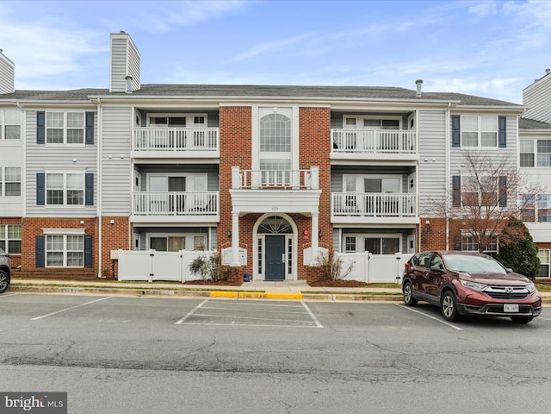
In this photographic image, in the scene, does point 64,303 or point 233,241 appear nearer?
point 64,303

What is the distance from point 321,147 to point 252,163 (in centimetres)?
325

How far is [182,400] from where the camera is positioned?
531cm

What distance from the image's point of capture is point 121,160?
68.6 ft

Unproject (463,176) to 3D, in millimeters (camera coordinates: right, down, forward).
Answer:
(8907, -1447, 21484)

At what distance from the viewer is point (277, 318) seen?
11.2 meters

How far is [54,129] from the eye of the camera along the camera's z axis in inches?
834

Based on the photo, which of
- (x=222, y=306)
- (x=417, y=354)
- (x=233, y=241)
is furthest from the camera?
(x=233, y=241)

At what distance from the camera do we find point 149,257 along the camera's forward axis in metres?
19.1

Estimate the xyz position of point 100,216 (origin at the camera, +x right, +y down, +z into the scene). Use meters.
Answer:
(-8.00, 0.41, 20.72)

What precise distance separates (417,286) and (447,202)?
9.04m

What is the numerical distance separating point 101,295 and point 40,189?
8.49 meters

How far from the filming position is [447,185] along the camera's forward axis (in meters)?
21.4

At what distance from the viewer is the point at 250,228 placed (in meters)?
20.5

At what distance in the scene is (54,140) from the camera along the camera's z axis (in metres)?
21.2

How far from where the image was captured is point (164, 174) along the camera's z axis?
22.2 metres

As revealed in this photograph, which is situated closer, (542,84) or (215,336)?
(215,336)

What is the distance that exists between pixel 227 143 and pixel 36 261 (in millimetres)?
10385

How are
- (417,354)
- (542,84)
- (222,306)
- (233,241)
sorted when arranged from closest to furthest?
(417,354), (222,306), (233,241), (542,84)

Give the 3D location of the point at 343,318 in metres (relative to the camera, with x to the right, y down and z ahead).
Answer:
(1.71, 2.79, 11.36)

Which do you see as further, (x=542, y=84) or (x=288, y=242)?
(x=542, y=84)

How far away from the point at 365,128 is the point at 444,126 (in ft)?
12.1

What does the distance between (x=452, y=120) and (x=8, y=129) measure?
21213 millimetres
